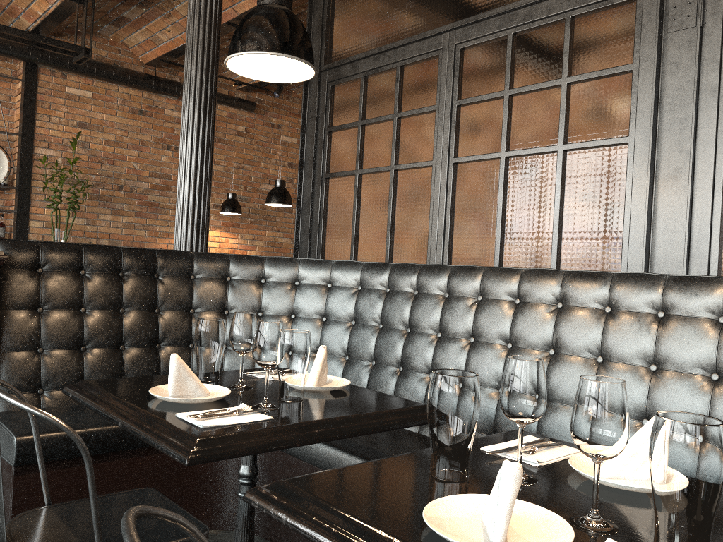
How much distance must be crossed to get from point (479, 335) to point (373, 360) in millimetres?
610

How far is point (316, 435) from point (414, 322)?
4.10ft

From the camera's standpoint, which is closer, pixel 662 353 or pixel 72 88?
pixel 662 353

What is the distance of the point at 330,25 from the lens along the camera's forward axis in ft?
13.6

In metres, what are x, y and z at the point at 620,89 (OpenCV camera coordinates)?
(1.09, -0.76, 2.63)

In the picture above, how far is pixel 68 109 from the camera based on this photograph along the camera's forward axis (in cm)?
697

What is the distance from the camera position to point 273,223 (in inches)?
347

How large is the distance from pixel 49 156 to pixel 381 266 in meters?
5.35

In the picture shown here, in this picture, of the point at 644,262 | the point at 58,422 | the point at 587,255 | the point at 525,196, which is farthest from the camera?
the point at 525,196

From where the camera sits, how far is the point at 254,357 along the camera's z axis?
1.74m

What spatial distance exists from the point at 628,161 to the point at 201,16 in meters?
2.55

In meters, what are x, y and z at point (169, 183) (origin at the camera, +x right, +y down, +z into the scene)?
(-2.38, -1.08, 7.78)

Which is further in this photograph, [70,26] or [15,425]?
[70,26]

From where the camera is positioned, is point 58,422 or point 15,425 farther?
point 15,425

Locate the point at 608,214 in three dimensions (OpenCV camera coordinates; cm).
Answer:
(104, -24, 265)

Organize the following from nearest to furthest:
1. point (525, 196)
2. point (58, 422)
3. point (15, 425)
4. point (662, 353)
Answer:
point (58, 422) < point (662, 353) < point (15, 425) < point (525, 196)

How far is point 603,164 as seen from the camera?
268cm

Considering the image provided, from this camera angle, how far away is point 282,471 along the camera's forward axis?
2.59 m

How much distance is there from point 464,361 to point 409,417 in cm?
75

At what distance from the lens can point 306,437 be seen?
1572 mm

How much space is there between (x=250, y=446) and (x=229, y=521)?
146 centimetres

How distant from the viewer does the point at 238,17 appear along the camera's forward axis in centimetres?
592

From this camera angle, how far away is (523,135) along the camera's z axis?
2.98 metres
